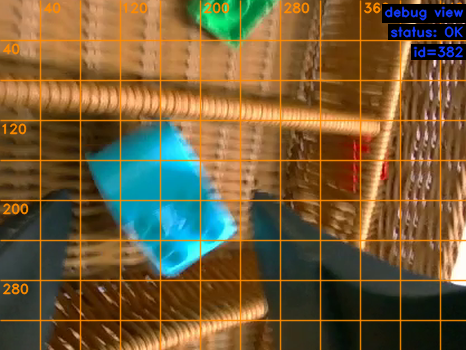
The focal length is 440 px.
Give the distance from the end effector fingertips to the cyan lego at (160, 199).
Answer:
About 0.6 cm
